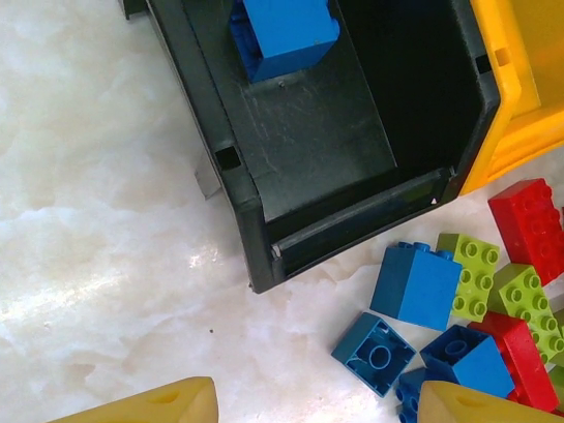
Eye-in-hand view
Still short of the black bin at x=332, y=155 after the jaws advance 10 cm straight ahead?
Yes.

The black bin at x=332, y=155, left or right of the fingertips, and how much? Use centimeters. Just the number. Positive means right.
+0.8

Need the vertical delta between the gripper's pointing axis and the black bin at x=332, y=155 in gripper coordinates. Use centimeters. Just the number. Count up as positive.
+2.0

